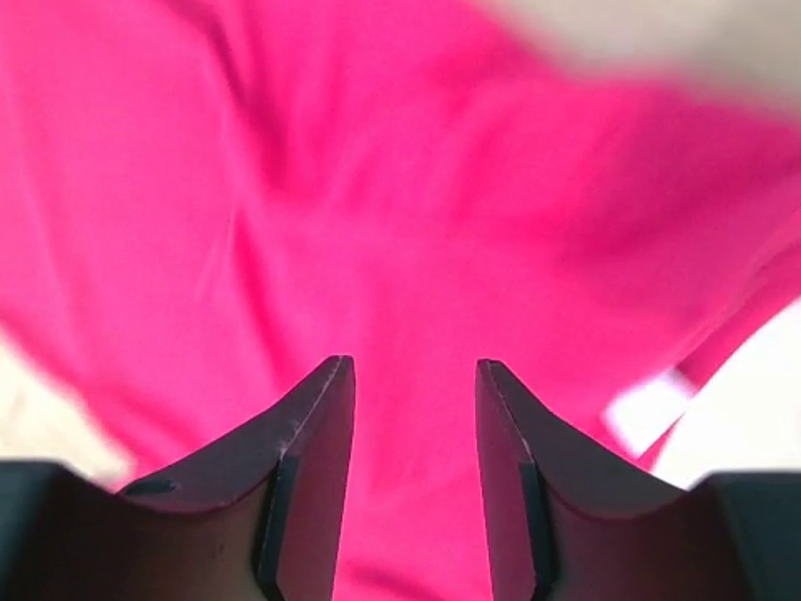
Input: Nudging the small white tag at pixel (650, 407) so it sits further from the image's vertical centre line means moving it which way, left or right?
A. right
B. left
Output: A
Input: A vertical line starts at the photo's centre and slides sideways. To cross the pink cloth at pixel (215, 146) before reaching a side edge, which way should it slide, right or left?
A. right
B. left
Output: B
